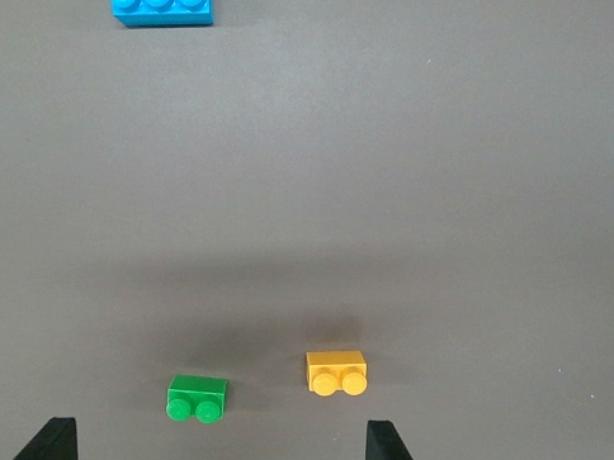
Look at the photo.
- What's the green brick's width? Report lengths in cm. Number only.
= 6.2
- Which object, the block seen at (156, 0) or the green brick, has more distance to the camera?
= green brick
